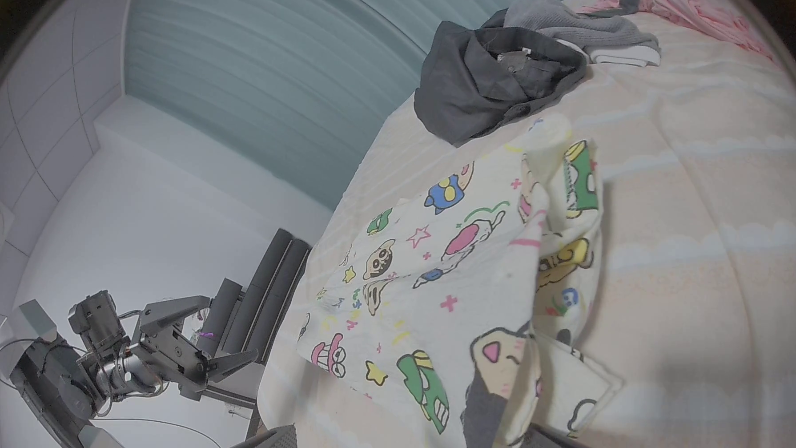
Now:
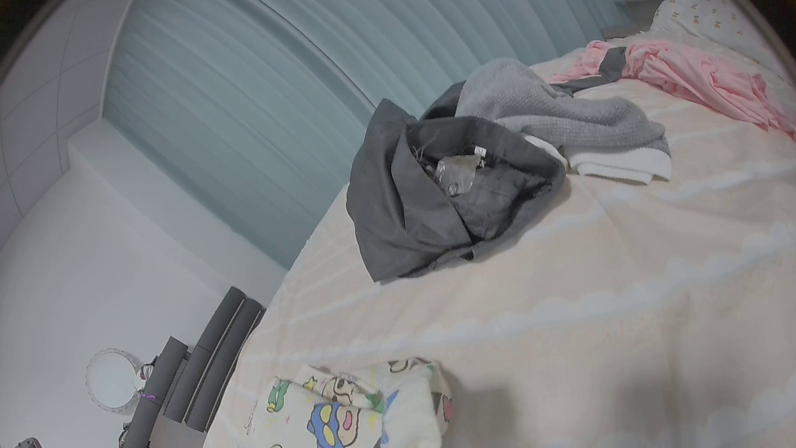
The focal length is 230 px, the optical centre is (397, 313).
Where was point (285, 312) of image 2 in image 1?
[357, 207]
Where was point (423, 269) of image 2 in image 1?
[491, 129]
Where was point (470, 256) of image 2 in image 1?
[528, 109]
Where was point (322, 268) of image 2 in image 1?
[389, 167]
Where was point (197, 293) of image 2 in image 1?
[247, 238]
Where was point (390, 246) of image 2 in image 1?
[465, 113]
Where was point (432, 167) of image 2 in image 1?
[494, 57]
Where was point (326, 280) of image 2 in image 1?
[397, 170]
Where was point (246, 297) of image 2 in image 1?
[294, 237]
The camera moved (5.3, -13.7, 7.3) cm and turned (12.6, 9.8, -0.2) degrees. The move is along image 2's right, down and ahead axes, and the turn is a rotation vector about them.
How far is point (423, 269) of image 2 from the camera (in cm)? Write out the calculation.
Same point in image 1: (491, 129)
Lens distortion: too large to triangulate
Depth ≈ 22.6 cm
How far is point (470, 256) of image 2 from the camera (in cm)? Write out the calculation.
Same point in image 1: (528, 109)
Lens distortion: too large to triangulate
Depth ≈ 18.5 cm
